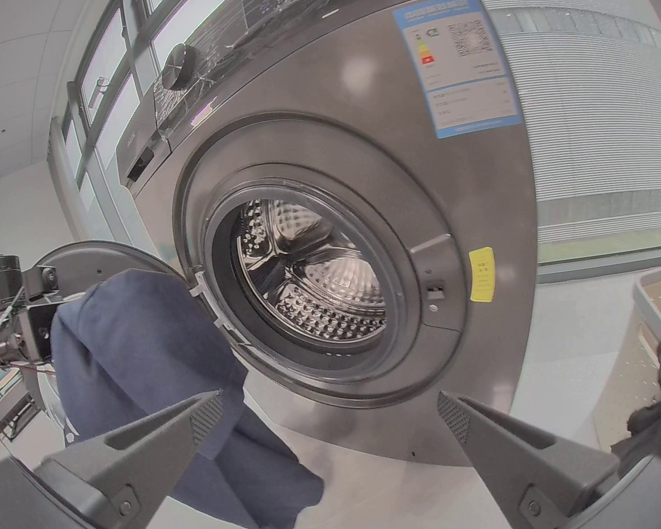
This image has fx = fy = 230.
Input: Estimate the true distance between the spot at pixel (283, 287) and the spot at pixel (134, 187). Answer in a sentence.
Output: distance from the spot at pixel (283, 287) to the spot at pixel (134, 187) is roughly 448 mm
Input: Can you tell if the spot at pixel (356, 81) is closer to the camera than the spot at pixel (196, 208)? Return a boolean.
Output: true
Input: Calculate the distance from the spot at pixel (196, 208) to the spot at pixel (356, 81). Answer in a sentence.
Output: The Euclidean distance from the spot at pixel (196, 208) to the spot at pixel (356, 81) measures 275 mm.
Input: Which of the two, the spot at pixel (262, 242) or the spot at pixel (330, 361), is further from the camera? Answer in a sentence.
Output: Of the spot at pixel (262, 242) and the spot at pixel (330, 361), the one with the larger depth is the spot at pixel (262, 242).
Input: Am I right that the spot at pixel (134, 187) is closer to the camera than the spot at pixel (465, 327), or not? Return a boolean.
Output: false
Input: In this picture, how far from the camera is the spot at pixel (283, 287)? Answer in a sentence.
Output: From the lens, the spot at pixel (283, 287) is about 662 mm away.
